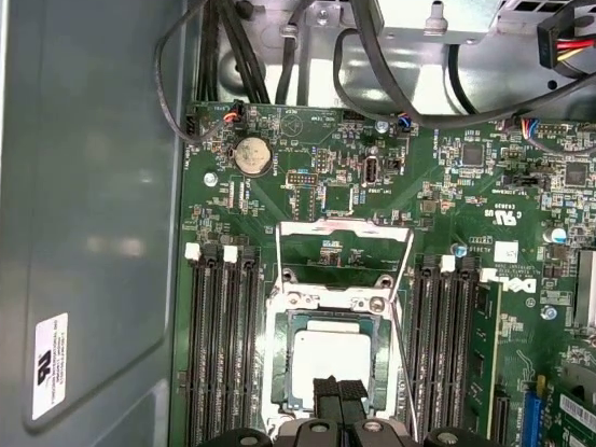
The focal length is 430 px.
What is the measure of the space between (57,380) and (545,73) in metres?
0.285

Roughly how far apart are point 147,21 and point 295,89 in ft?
0.302

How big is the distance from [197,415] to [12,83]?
0.649 feet

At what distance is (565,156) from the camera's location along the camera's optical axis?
232 millimetres

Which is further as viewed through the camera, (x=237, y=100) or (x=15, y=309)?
(x=237, y=100)

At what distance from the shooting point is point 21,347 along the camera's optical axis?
12.2 centimetres

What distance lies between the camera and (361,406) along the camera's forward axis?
0.124m

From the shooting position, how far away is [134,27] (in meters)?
0.182

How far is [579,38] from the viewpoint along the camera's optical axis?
190 mm

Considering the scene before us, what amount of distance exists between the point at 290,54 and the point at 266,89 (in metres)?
0.026

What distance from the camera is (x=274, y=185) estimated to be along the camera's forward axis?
0.794 feet

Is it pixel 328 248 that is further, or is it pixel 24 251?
pixel 328 248

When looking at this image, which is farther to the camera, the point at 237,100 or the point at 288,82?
the point at 288,82

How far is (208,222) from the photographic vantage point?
24.5cm

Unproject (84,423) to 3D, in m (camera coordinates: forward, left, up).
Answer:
(0.159, 0.080, -0.075)

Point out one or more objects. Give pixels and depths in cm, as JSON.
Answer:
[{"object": "cpu cover", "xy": [344, 228], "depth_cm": 23.9}]

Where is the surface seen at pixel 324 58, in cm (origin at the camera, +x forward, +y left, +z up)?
(25.4, -1.6, 9.8)

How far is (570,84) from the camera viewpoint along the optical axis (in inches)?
8.42
